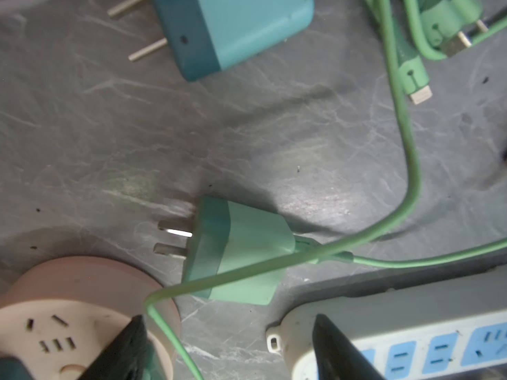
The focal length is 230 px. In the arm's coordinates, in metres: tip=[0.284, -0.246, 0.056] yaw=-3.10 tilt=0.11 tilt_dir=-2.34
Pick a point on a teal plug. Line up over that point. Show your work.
Teal plug: pixel (220, 29)
Going straight down, the gripper lands at: (226, 296)
Offset right in the picture ≈ -0.001 m
Offset up in the picture ≈ 0.099 m
Picture right, in the arm's axes = (cos(yaw), sin(yaw)) = (cos(-3.10), sin(-3.10)) = (-0.999, -0.042)
Picture up, in the arm's axes = (-sin(yaw), cos(yaw)) = (0.042, -0.999)
Move = offset right × picture right + offset up × picture up = -0.001 × (-0.999, -0.042) + 0.099 × (0.042, -0.999) = (0.005, -0.099) m
Goal = tip + move = (0.284, -0.246) + (0.005, -0.099) = (0.289, -0.345) m
Length of the move = √(0.005² + (-0.099)²) = 0.099 m
Lined up before moving (within 0.02 m)? 0.099 ≥ 0.02, so no
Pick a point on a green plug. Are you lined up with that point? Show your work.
Green plug: pixel (413, 75)
Going straight down, the gripper lands at: (226, 296)
Offset right in the picture ≈ 0.080 m
Offset up in the picture ≈ 0.090 m
Picture right, in the arm's axes = (cos(yaw), sin(yaw)) = (cos(-3.10), sin(-3.10)) = (-0.999, -0.042)
Picture up, in the arm's axes = (-sin(yaw), cos(yaw)) = (0.042, -0.999)
Move = offset right × picture right + offset up × picture up = 0.080 × (-0.999, -0.042) + 0.090 × (0.042, -0.999) = (-0.076, -0.093) m
Goal = tip + move = (0.284, -0.246) + (-0.076, -0.093) = (0.208, -0.339) m
Length of the move = √((-0.076)² + (-0.093)²) = 0.120 m
Lined up (within 0.02 m)? 0.120 ≥ 0.02, so no
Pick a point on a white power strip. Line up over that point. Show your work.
White power strip: pixel (484, 320)
Going straight down, the gripper lands at: (226, 296)
Offset right in the picture ≈ 0.143 m
Offset up in the picture ≈ -0.025 m
Picture right, in the arm's axes = (cos(yaw), sin(yaw)) = (cos(-3.10), sin(-3.10)) = (-0.999, -0.042)
Picture up, in the arm's axes = (-sin(yaw), cos(yaw)) = (0.042, -0.999)
Move = offset right × picture right + offset up × picture up = 0.143 × (-0.999, -0.042) + (-0.025) × (0.042, -0.999) = (-0.144, 0.019) m
Goal = tip + move = (0.284, -0.246) + (-0.144, 0.019) = (0.140, -0.227) m
Length of the move = √((-0.144)² + 0.019²) = 0.145 m
Lined up before moving (within 0.02 m)? 0.145 ≥ 0.02, so no
